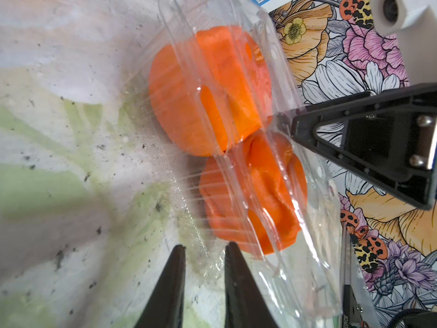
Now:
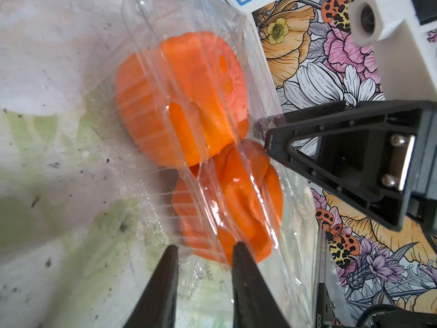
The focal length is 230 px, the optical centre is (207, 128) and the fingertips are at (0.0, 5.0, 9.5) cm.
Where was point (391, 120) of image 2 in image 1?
[417, 101]
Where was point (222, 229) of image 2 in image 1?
[250, 210]
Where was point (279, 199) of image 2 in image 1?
[304, 185]
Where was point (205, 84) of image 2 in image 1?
[233, 72]
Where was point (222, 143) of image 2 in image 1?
[249, 129]
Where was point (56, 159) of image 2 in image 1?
[102, 142]
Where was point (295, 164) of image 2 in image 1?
[321, 149]
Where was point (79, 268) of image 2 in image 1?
[123, 238]
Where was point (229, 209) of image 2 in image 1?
[256, 191]
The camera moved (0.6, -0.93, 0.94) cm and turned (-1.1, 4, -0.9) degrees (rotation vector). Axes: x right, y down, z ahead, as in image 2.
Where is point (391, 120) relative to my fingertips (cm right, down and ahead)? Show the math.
Same point in image 1: (417, 101)
Lens distortion: small, but non-square pixels can throw off triangulation
Depth ~ 12.5 cm
Right of the camera = (x - centre x) * depth / focal length = (391 - 207) * 12.5 / 230 = 10.0 cm
Down from the camera = (y - centre y) * depth / focal length = (120 - 128) * 12.5 / 230 = -0.4 cm
From the fingertips = (right, down, depth) - fingertips = (10.0, -0.4, 12.5) - (0.0, 5.0, 9.5) = (10.0, -5.4, 3.0) cm
Would the fingertips close on that exact spot? no
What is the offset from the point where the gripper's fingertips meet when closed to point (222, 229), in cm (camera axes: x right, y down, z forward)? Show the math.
Same point in image 1: (250, 210)
Lens distortion: small
Corrected for the turn = (250, 210) rotated by (1.1, -4, 0.9) degrees = (232, 205)
Parallax in y = 205 - 229 = -24 px
Pixels from centre = 205 - 128 = 77 px
Depth = (focal length * move down - pixels from centre * move ahead) / parallax = (230 * (-0.93) - 77 * 0.94) / (-24) = (-213.9 - 72.38) / (-24) = -286.28 / (-24) = 11.9 cm
Right of the camera ~ 0.8 cm
Down from the camera ~ 4.9 cm
From the fingertips = (right, down, depth) - fingertips = (0.8, 4.9, 11.9) - (0.0, 5.0, 9.5) = (0.8, -0.1, 2.4) cm
Would the fingertips close on that exact spot? no
